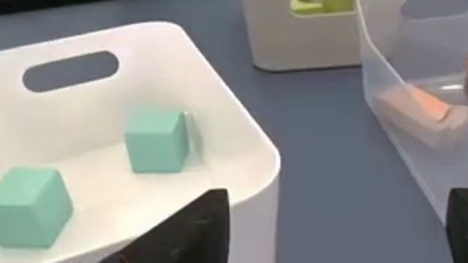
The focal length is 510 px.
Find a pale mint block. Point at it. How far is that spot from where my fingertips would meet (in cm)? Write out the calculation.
Where the fingertips would meet: at (338, 209), depth ≈ 10.9 cm
Pale mint block: at (27, 203), depth ≈ 25.6 cm
Ahead = object depth − fingertip depth = 25.6 − 10.9 = 14.7 cm
Right of the fingertips ≈ -14.2 cm
Down from the fingertips ≈ 2.3 cm
Total distance = √(ahead² + right² + down²) = √(14.7² + (-14.2)² + 2.3²) = 20.6 cm
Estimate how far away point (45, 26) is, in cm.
56.8
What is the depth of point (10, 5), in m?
0.585
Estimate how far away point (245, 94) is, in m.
0.420
